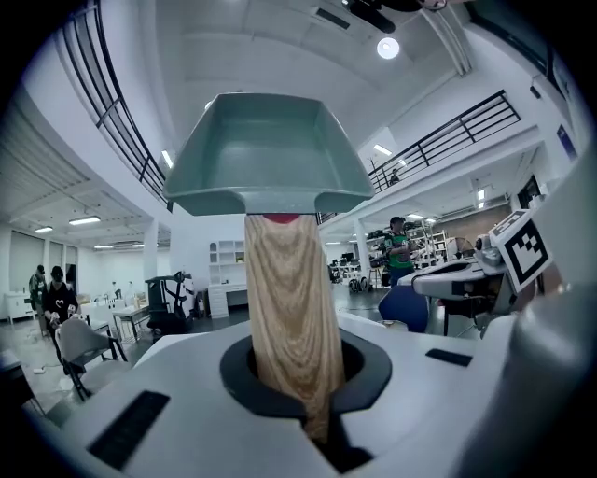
> Compute the depth of the spot at pixel x=379, y=208 in camera coordinates.
361 cm.
> Estimate depth: the spot at pixel x=395, y=207.
346 cm.
> Compared with the spot at pixel x=393, y=325, is the spot at pixel x=189, y=311 farther from the camera? True or false?
True.
